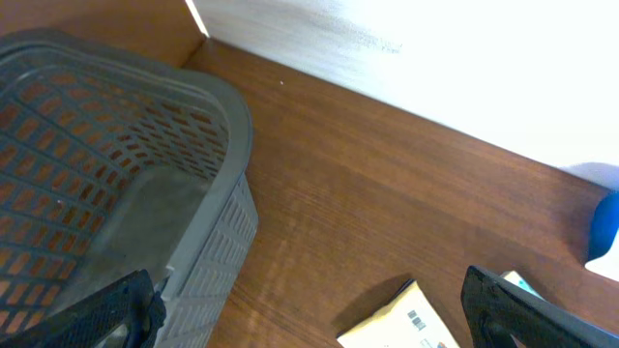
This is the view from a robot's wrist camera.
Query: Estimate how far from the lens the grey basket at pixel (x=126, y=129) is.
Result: Approximately 43.5 centimeters.
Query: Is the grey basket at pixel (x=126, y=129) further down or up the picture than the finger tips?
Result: The grey basket at pixel (x=126, y=129) is further up in the picture.
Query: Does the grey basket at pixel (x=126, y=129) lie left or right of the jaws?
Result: Should be left.
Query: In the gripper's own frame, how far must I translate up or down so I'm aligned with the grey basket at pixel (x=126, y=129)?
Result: It's 6.2 centimeters down in the gripper's frame.
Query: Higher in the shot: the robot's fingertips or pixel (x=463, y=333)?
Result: The robot's fingertips are higher in the shot.
